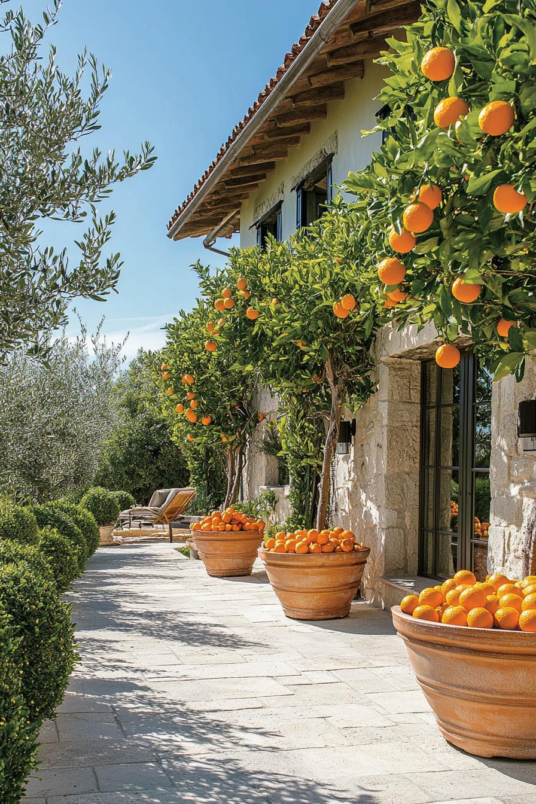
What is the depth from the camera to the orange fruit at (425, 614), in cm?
342.2
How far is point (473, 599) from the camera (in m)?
3.385
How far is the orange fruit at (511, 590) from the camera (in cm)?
345.1
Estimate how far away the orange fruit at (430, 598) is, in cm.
354.9
